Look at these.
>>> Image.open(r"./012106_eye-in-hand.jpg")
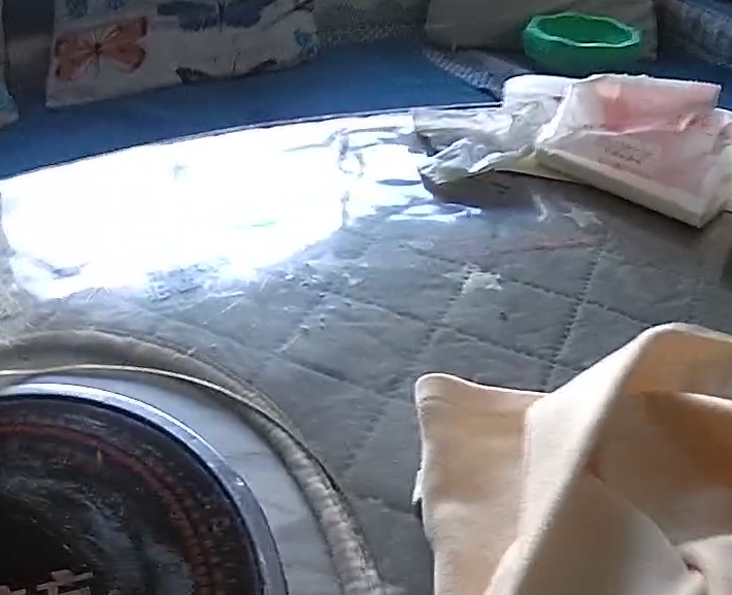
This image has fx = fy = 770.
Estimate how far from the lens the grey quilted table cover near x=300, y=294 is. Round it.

37 cm.

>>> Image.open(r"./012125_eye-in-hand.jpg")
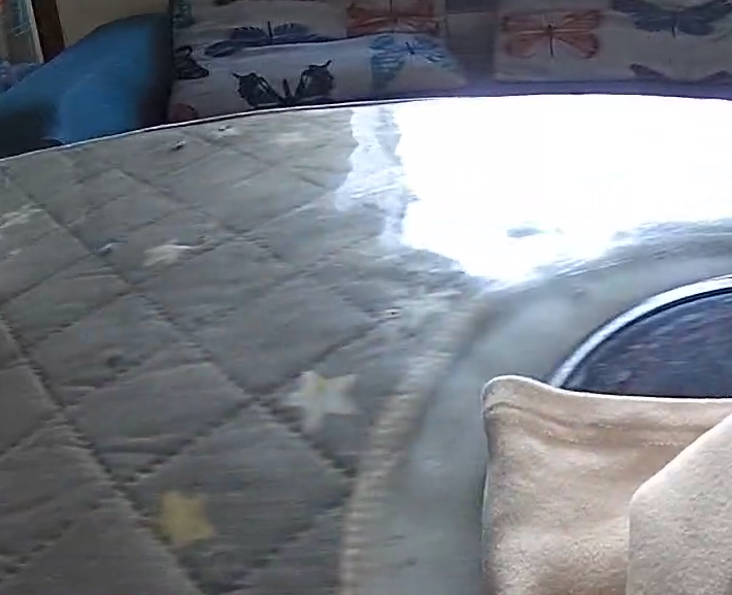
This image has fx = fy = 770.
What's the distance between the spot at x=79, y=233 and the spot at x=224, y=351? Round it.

16 cm.

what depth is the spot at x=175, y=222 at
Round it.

38 cm.

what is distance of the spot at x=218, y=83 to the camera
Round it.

152 cm.

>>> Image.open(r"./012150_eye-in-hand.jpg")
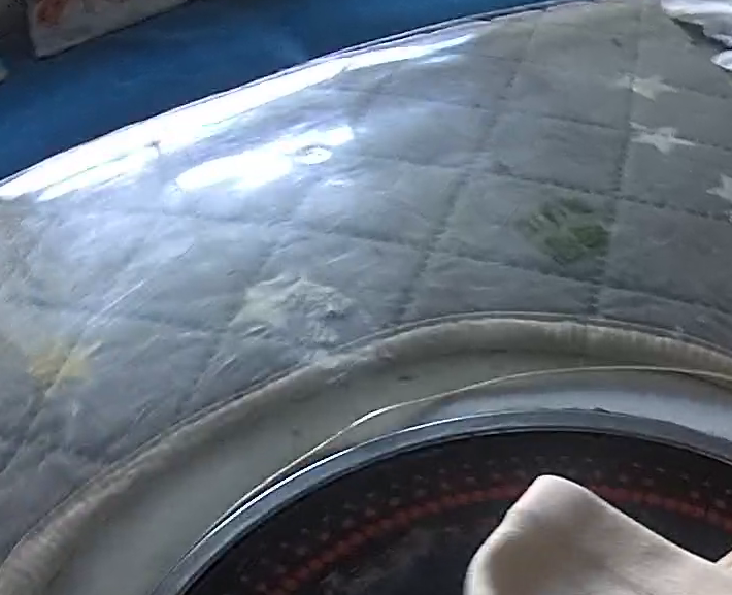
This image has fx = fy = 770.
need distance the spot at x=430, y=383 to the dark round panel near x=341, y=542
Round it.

6 cm.

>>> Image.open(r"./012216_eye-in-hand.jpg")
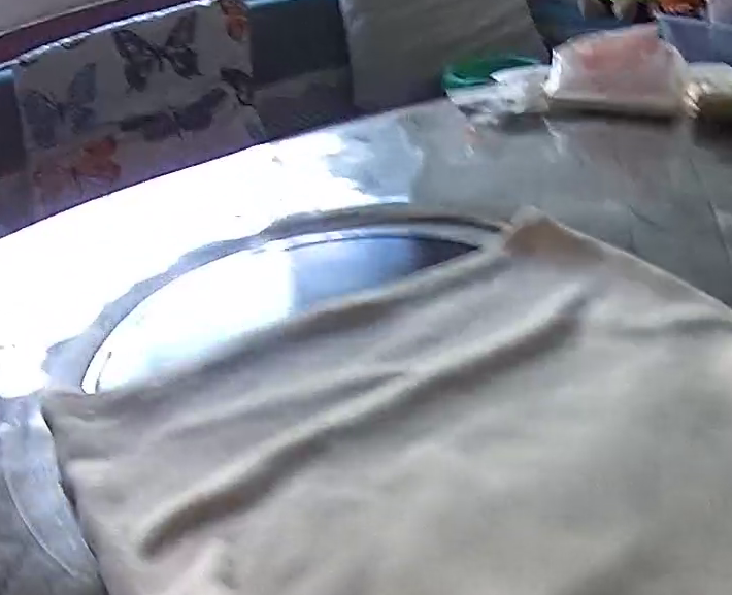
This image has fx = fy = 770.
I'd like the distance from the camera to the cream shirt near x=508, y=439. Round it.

27 cm.

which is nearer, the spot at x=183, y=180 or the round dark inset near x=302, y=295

The round dark inset near x=302, y=295.

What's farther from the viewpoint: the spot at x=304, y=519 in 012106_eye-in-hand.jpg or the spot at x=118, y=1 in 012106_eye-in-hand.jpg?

The spot at x=118, y=1 in 012106_eye-in-hand.jpg.

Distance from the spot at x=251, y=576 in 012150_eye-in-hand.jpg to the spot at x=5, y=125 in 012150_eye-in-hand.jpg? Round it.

116 cm.

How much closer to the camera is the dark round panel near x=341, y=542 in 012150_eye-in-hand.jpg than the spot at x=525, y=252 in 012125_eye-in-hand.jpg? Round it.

12 cm.

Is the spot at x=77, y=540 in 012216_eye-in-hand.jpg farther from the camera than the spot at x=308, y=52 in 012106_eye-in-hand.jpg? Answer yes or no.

No.

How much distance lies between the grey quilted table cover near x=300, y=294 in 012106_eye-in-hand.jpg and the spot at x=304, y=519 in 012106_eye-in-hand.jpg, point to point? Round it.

13 cm.

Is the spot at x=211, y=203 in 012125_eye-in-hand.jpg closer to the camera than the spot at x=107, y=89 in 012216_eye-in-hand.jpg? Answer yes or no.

Yes.

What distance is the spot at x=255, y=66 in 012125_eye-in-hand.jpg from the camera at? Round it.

153 cm.

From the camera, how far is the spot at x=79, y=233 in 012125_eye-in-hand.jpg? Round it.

39 cm.

